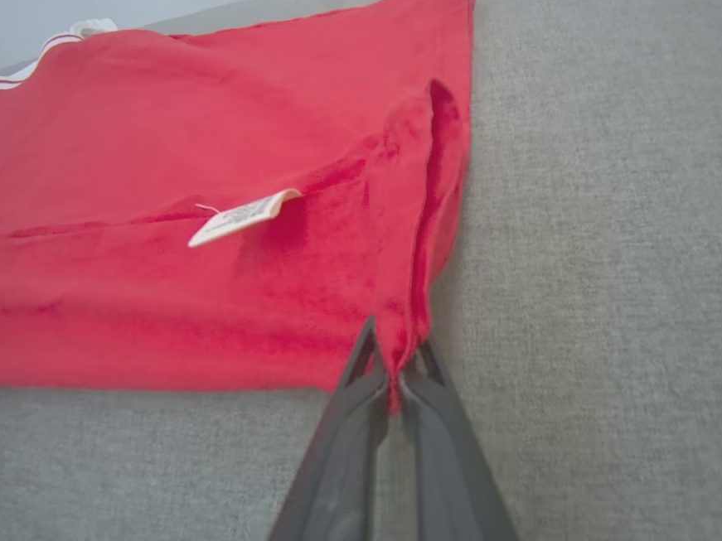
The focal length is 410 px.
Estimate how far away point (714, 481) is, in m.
0.098
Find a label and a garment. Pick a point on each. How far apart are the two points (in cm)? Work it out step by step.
Label: pixel (244, 217), depth ~ 14.8 cm
Garment: pixel (127, 232), depth ~ 17.4 cm
Offset in the image plane ~ 6.3 cm
Depth offset = 17.4 - 14.8 = 2.6 cm
Straight-line distance = sqrt(offset in the image plane**2 + depth offset**2) = sqrt(6.3**2 + 2.6**2) = 6.8 cm
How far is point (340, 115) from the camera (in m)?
0.191
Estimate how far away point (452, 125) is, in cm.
16.7
